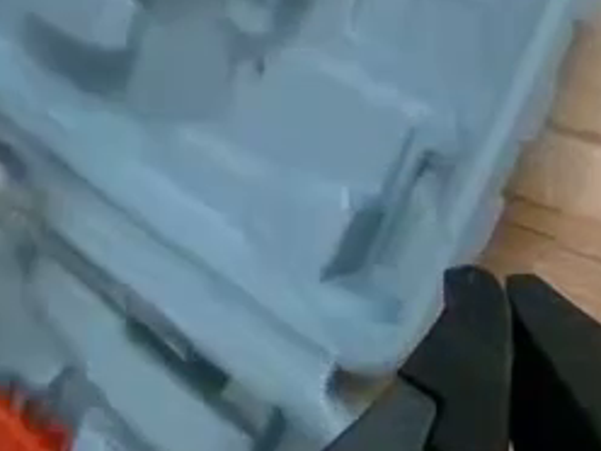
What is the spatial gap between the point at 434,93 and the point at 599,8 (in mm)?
39

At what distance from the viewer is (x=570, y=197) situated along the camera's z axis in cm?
15.7

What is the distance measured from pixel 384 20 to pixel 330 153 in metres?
0.032

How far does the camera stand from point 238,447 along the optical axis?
0.613ft

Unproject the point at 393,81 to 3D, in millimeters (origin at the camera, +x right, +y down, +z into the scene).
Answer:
(21, -32, 173)

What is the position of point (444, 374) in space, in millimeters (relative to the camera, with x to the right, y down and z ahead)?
(14, 14, 74)

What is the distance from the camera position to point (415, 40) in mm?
170

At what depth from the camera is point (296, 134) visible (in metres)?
0.183

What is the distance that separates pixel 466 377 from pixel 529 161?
0.099 metres

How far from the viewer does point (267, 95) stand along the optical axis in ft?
0.621

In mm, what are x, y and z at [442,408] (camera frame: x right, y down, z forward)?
(12, 16, 67)

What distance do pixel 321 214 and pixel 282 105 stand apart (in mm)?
31

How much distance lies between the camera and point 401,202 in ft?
0.548

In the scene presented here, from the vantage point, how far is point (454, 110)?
6.47 inches

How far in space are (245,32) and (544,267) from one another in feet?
0.300

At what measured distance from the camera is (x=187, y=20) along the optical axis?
205mm

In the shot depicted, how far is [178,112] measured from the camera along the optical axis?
0.207 m
